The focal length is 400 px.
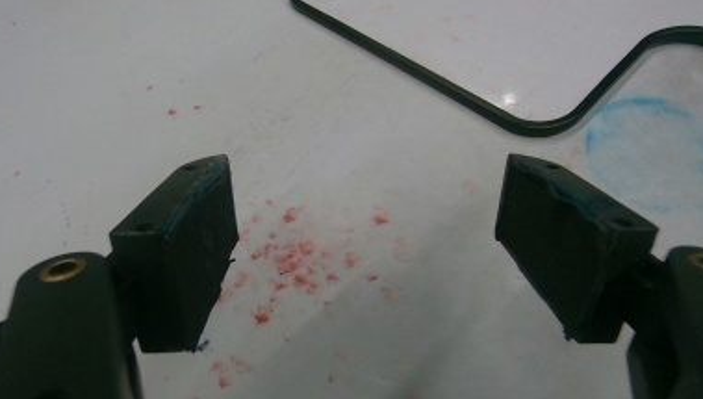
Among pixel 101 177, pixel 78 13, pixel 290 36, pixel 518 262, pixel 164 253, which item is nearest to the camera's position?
pixel 164 253

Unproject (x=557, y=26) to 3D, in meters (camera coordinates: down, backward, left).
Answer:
(-0.073, -0.172, -0.087)

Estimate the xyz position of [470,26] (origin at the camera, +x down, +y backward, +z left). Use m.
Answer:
(-0.076, -0.180, -0.053)

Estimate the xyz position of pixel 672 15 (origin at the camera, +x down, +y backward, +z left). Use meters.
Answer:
(-0.075, -0.167, -0.131)

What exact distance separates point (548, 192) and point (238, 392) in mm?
101

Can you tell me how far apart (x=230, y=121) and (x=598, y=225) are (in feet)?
0.48

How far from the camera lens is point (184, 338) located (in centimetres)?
7.9

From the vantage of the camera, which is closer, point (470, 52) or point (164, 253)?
point (164, 253)

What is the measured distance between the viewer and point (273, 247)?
0.14m

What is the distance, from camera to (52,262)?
0.07 metres

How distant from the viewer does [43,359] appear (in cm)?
5.3

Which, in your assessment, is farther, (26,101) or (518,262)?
(26,101)

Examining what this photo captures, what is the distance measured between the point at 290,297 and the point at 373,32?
12.7cm

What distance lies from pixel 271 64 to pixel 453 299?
0.14 metres

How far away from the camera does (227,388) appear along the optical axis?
0.12 m

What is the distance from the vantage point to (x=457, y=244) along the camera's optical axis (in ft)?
0.44

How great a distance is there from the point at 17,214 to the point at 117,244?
134 millimetres

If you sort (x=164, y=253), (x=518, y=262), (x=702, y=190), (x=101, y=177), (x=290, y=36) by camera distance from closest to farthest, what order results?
(x=164, y=253) → (x=518, y=262) → (x=702, y=190) → (x=101, y=177) → (x=290, y=36)

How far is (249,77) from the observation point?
188 millimetres

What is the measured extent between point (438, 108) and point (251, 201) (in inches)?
3.24

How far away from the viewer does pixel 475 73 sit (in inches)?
6.52

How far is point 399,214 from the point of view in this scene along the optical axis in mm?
141

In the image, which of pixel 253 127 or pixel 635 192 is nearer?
pixel 635 192
